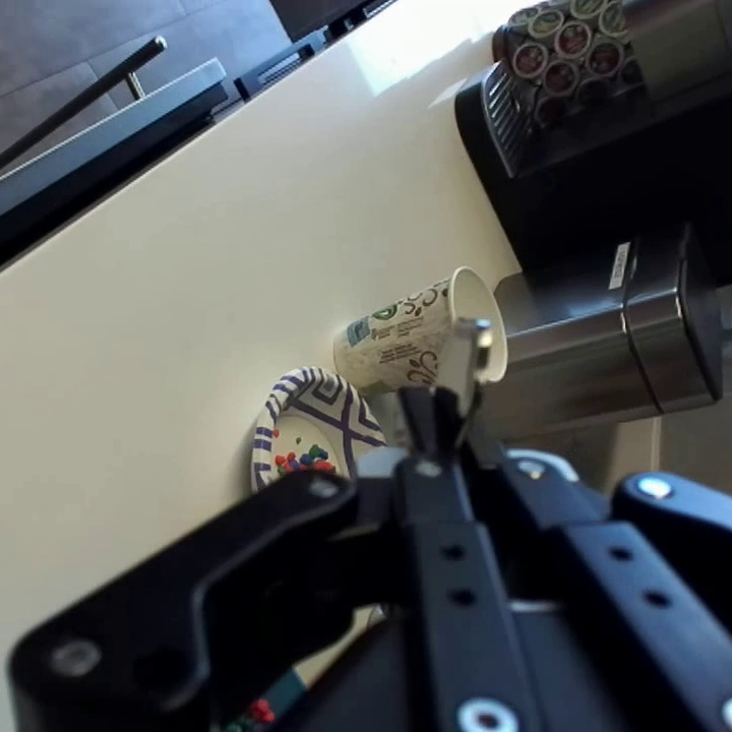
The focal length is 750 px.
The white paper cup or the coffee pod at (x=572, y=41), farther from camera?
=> The coffee pod
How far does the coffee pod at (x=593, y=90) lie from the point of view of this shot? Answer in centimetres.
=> 106.0 cm
